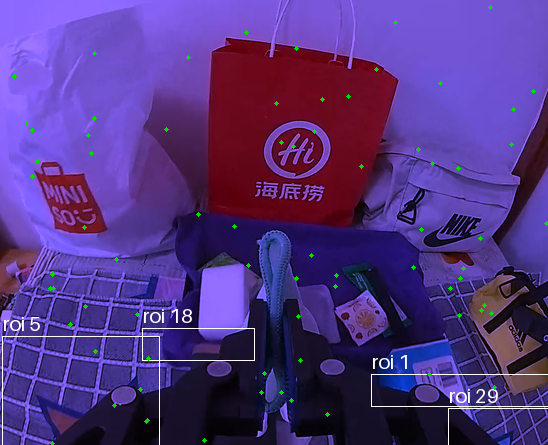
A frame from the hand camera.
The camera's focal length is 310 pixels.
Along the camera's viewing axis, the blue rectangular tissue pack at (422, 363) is 28.6 centimeters out.
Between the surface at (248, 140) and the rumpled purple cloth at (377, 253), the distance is 26.7 centimeters.
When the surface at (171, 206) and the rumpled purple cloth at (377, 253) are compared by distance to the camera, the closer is the surface at (171, 206).
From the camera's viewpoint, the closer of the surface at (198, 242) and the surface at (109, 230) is the surface at (109, 230).
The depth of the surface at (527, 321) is 16.7 centimeters.
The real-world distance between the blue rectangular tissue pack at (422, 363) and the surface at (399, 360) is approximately 2.9 centimeters.
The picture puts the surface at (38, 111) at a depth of 21.5 centimeters.
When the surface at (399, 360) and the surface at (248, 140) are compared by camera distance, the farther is the surface at (248, 140).
